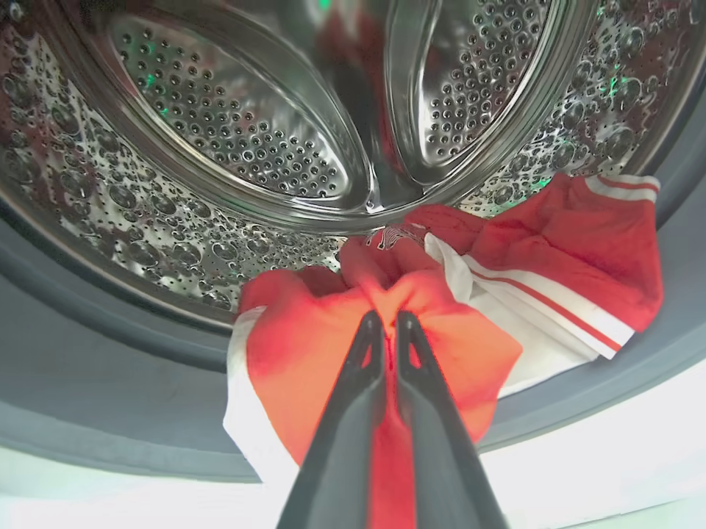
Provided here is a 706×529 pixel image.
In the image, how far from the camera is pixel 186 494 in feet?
0.511

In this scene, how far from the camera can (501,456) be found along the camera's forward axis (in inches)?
6.29

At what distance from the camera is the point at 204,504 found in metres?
0.160

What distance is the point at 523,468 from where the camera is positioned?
159 mm

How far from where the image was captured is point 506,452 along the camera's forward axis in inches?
6.18

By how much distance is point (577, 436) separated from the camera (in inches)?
5.80
